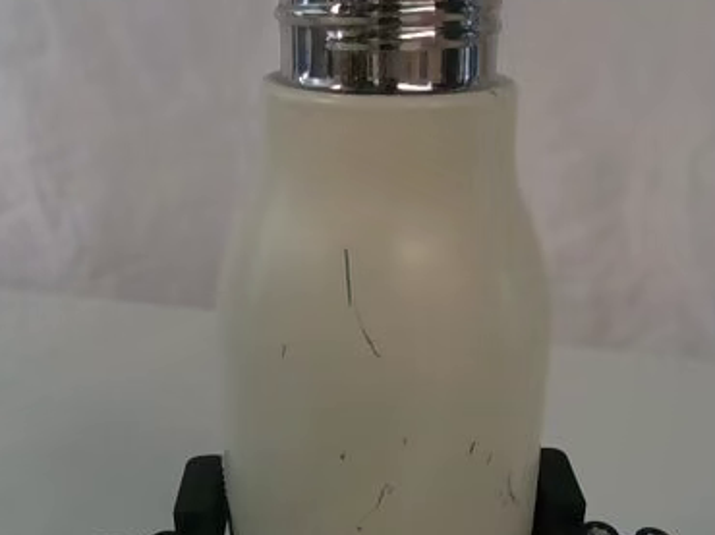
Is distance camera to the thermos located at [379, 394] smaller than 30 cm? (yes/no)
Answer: yes
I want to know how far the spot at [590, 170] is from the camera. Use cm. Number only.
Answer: 51.3
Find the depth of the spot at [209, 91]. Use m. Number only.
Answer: 0.532
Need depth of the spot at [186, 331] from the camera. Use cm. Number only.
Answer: 49.8
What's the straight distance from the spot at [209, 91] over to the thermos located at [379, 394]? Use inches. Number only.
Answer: 17.4
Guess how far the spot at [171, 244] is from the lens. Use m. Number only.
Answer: 0.583
